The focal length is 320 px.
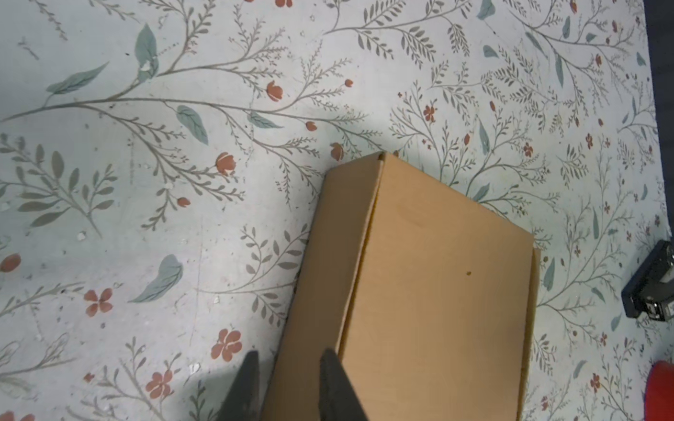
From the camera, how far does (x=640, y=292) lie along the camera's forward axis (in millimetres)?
451

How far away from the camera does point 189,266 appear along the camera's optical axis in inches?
6.39

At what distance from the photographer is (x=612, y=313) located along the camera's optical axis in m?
0.44

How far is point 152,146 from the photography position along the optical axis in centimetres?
15.1

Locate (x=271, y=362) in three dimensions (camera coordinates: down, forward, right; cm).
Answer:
(8.2, 19.0, -3.9)

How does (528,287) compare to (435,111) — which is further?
(435,111)

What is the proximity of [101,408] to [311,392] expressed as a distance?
9.7 cm

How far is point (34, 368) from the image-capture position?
0.412ft

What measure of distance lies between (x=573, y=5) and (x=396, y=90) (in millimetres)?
316

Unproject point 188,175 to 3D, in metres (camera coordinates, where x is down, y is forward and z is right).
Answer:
(-0.017, 0.162, -0.079)

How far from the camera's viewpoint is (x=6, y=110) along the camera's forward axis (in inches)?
4.60

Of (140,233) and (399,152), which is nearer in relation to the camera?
(140,233)

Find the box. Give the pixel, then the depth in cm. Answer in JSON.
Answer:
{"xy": [436, 310], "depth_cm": 18.0}

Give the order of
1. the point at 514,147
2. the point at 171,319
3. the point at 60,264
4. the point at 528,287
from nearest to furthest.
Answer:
the point at 60,264
the point at 171,319
the point at 528,287
the point at 514,147

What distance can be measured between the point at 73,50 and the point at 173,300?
0.407ft

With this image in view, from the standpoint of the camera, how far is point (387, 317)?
161 millimetres

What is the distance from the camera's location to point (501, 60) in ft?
1.07

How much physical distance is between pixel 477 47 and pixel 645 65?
38.9 centimetres
